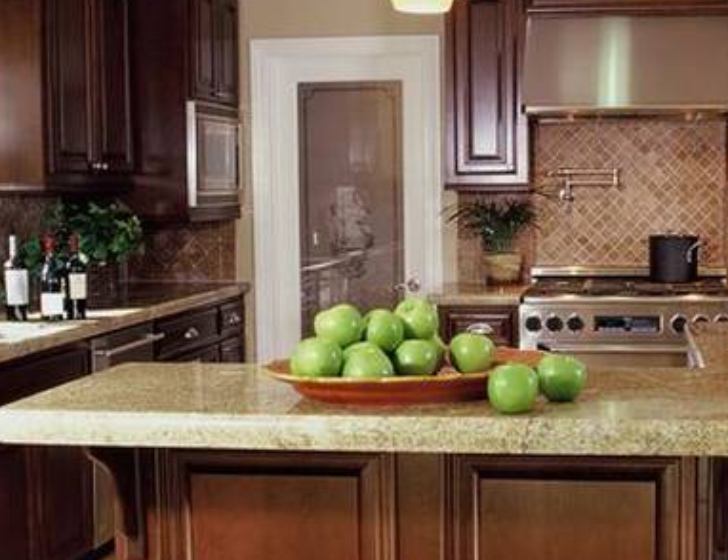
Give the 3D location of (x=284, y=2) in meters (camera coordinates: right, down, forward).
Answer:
(-0.38, -1.36, 5.86)

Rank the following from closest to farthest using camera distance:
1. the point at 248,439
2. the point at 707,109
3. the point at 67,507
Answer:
1. the point at 248,439
2. the point at 67,507
3. the point at 707,109

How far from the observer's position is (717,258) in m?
5.53

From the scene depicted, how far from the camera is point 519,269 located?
563 cm

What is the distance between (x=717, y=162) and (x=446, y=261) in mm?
1363

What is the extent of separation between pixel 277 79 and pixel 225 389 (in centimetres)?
403

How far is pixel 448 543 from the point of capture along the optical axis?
2.02 m

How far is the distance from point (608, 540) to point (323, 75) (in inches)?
165

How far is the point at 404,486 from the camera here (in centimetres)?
202

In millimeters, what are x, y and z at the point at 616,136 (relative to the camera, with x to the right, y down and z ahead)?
(1198, -682, 5592)

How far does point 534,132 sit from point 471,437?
13.2 feet

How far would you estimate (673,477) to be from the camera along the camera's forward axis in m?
1.93

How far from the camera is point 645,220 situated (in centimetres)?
560

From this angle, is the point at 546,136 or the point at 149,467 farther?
the point at 546,136

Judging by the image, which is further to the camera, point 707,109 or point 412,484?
point 707,109

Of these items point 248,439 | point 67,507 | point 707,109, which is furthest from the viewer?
point 707,109

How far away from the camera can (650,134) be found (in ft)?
18.3

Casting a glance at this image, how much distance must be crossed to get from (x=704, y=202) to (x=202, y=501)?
3989 millimetres

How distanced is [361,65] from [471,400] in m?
4.08

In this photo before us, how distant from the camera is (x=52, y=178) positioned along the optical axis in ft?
15.1

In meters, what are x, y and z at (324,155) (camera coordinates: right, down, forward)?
(-0.19, -0.62, 5.92)

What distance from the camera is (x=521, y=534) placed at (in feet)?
6.57

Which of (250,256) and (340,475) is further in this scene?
(250,256)
